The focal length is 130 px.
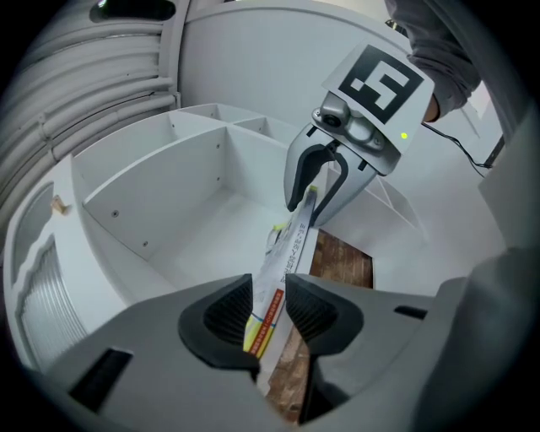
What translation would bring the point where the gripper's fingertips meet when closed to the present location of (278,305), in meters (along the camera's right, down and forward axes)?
(0.001, 0.038, 0.004)

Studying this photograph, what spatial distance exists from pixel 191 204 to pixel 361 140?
43.4 centimetres

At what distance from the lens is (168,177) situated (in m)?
0.239

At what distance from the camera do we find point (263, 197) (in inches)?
18.35

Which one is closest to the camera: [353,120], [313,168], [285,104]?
[353,120]

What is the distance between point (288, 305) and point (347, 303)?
0.061 m

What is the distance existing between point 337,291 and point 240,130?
41.3cm

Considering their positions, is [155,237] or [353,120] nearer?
[353,120]

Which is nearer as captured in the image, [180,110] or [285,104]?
[180,110]

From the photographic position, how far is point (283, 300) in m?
0.116

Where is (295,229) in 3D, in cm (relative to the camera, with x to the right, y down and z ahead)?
(3.2, 1.8, 15.4)

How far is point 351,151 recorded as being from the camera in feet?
0.355

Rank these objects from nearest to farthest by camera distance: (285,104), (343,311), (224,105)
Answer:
(343,311) < (224,105) < (285,104)

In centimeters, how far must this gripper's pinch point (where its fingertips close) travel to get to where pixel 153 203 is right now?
30.7

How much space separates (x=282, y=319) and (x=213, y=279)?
0.870ft

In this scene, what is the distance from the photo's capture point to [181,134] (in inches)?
15.93

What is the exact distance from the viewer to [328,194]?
0.450 feet

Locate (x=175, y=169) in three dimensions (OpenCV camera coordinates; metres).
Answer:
(-0.219, -0.108, 0.249)

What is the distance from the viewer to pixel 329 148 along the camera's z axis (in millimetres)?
126

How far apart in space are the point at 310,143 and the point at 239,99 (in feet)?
3.402

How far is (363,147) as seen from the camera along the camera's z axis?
0.321 feet

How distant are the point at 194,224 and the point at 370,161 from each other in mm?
444

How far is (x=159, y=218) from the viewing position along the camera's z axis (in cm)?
26.3

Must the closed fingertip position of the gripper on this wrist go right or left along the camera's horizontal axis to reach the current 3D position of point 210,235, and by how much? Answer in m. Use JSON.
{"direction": "left", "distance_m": 0.190}

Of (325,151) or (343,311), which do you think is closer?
(343,311)

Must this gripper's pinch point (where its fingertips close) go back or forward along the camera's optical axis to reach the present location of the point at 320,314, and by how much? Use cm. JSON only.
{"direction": "back", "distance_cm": 5.2}

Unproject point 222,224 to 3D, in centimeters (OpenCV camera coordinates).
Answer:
(-15.6, 2.9, 40.5)
